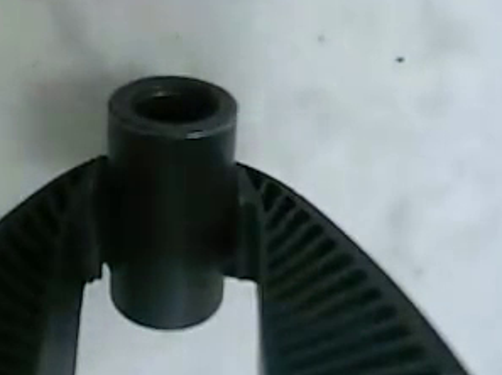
Measured across, the sleeve near (174, 240) comes to 0.020 metres.
Judging from the image, the sleeve near (174, 240) is about 0.040 metres long.
The estimated depth of the sleeve near (174, 240) from the camera is 0.113 metres.
